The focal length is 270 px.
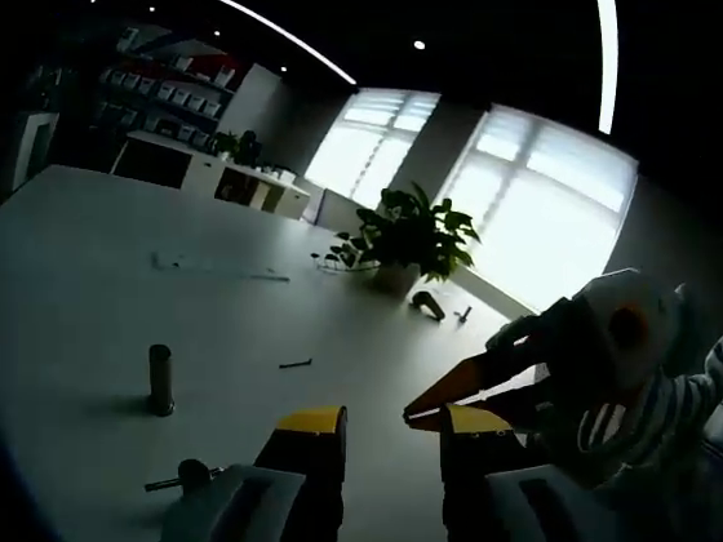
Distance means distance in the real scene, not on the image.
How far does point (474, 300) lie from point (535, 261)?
2.963 ft

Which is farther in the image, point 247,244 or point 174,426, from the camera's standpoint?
point 247,244

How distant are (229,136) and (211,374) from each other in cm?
324.6

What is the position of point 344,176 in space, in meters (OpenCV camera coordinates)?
(-0.263, -1.345, 3.723)

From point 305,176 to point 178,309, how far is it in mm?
4291

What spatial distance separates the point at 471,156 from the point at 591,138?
134.7 cm

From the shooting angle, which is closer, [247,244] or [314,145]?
[247,244]

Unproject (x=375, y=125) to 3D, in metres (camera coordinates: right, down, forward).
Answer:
(0.151, -2.080, 3.524)

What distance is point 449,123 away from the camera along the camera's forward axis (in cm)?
267.3

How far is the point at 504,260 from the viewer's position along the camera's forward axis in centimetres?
223.5

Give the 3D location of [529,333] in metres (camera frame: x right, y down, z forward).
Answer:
(0.104, 0.038, 0.143)

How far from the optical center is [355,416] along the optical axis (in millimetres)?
295

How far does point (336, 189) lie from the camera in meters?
3.78

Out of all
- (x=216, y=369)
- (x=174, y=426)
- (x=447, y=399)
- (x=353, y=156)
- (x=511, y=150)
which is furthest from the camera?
(x=353, y=156)

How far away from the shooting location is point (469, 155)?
8.401 feet

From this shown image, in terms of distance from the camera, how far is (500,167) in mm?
2339

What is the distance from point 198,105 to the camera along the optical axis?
349.1 cm

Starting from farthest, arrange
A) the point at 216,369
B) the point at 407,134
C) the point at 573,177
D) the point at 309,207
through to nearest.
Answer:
the point at 309,207, the point at 407,134, the point at 573,177, the point at 216,369

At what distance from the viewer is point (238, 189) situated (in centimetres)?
361.1

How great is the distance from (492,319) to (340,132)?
3.74 m

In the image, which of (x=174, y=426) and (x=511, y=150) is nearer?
(x=174, y=426)

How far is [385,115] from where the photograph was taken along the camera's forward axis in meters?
3.44

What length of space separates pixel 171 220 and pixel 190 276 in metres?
0.27
